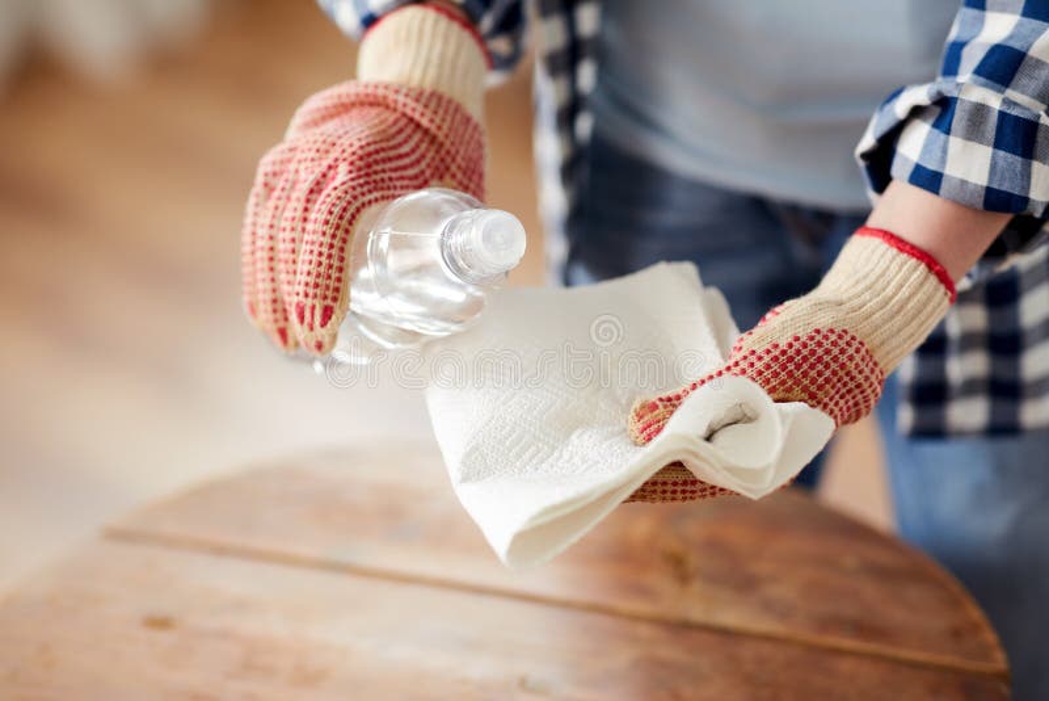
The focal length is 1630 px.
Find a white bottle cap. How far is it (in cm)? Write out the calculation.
Location: (496, 240)
Opposite edges: (491, 209), (502, 272)
Span in the image = sqrt((502 - 491)^2 + (272 - 209)^2) = 64 px
True span ≈ 3.3 cm
Distance from the camera = focal length * true span / span in the image = 1630 * 3.3 / 64 = 84.0 cm
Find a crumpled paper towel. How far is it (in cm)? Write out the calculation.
Location: (582, 397)
Opposite edges: (433, 424), (822, 412)
Span in the image = sqrt((822 - 433)^2 + (424 - 412)^2) = 389 px
True span ≈ 20.6 cm
Distance from the camera = focal length * true span / span in the image = 1630 * 20.6 / 389 = 86.3 cm
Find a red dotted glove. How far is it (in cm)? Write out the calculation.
Location: (822, 345)
Opposite edges: (631, 498), (938, 264)
Span in the image = sqrt((938 - 631)^2 + (498 - 264)^2) = 386 px
True span ≈ 20.0 cm
Distance from the camera = focal length * true span / span in the image = 1630 * 20.0 / 386 = 84.5 cm
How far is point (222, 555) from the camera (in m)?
1.14
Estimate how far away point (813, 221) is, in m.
1.16
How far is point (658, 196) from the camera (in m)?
1.20
